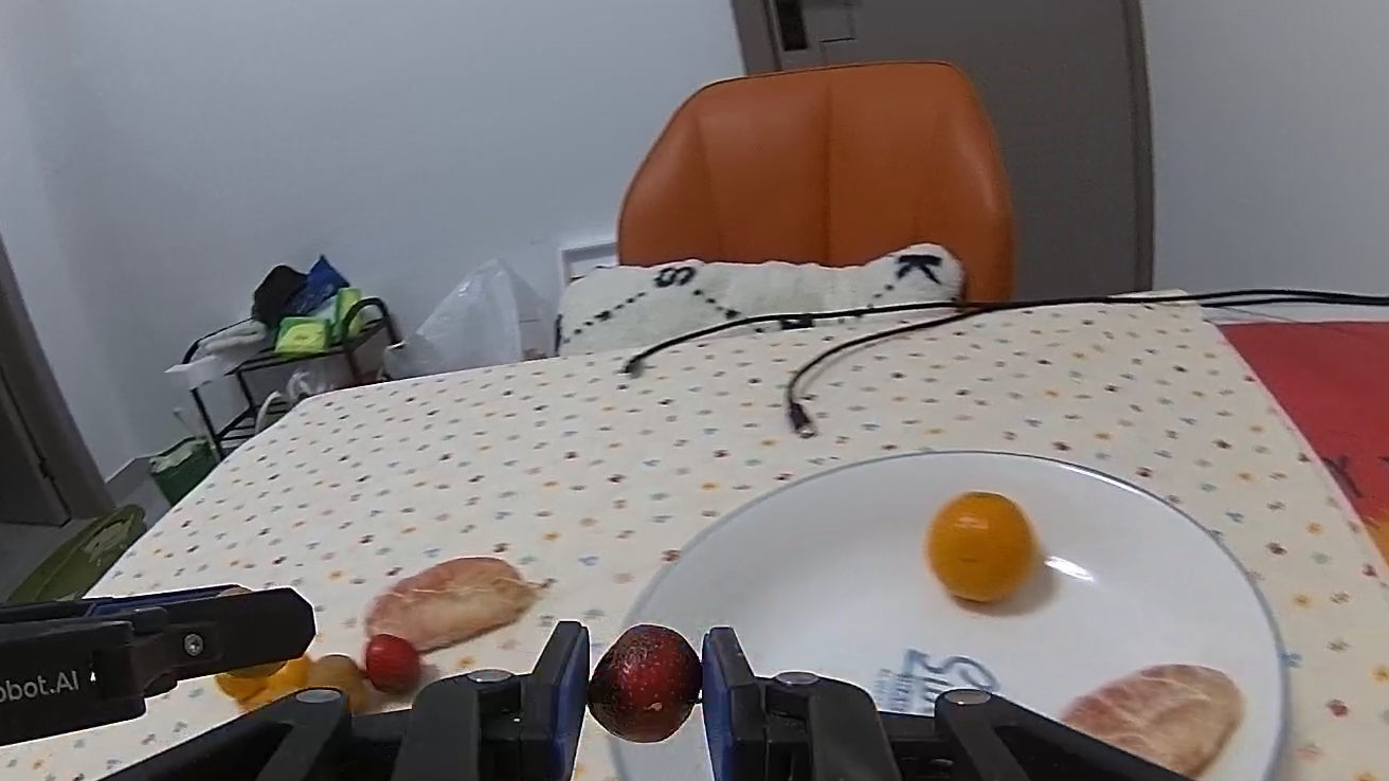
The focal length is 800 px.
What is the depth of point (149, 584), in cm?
42.2
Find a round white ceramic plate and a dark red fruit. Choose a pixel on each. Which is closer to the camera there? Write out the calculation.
Round white ceramic plate: at (818, 574), depth: about 29.1 cm
Dark red fruit: at (642, 692), depth: about 12.0 cm
Comparison: 12.0 < 29.1
Closer to the camera: dark red fruit
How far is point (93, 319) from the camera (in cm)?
223.0
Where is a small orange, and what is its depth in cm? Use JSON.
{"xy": [984, 545], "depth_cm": 25.5}
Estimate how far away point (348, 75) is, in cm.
168.8
